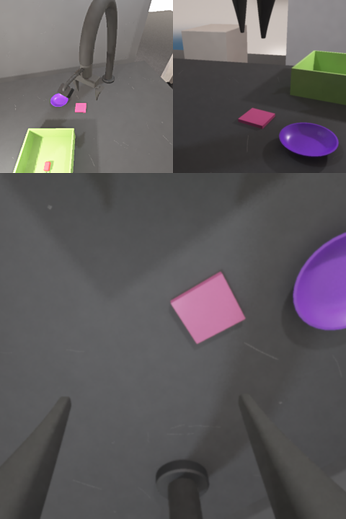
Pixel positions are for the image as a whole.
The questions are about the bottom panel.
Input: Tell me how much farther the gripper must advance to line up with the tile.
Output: I'd say 17.4 cm.
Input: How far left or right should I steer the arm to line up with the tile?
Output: It's 6.4 cm to the right.
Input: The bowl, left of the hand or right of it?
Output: right
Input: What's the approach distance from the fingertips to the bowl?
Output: Looks like 17.8 cm.
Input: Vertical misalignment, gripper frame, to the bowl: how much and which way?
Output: Target offset 1.1 cm up.
